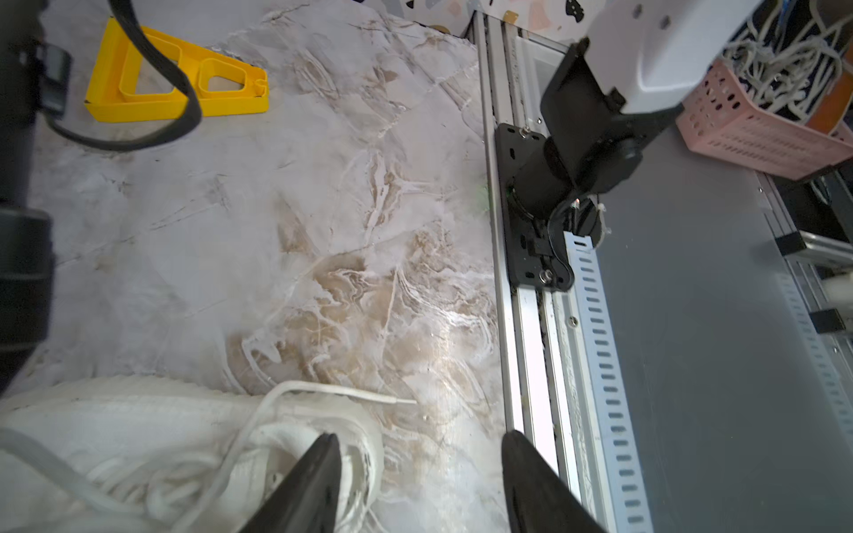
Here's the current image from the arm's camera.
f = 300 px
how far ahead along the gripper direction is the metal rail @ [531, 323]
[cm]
18 centimetres in the pointing direction.
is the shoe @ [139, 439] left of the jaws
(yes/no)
Yes
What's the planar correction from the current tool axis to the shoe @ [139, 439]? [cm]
To line the gripper up with the shoe @ [139, 439] in its own frame, it should move 14 centimetres to the left and 5 centimetres down.
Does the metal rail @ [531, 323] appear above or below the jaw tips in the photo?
The metal rail @ [531, 323] appears above the jaw tips in the photo.
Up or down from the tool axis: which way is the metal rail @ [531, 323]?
For pointing at the metal rail @ [531, 323], the required vertical shift in the gripper's frame is down.
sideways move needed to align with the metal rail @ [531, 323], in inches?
Roughly 4 inches to the right for the metal rail @ [531, 323].
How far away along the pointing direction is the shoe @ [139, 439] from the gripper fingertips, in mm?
I'd say 39 millimetres.
